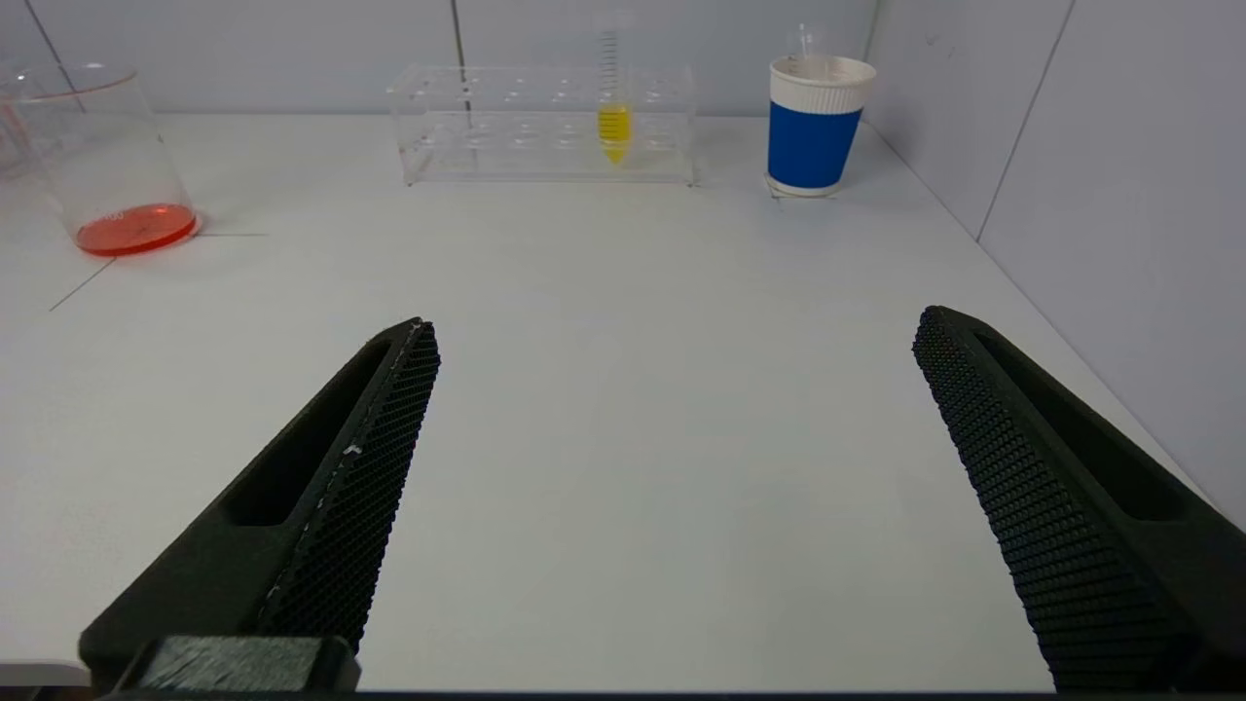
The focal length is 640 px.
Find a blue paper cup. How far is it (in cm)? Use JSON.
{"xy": [820, 84], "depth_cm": 44.1}
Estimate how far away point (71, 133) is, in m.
0.371
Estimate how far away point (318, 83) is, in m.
0.641
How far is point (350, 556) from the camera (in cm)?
8.6
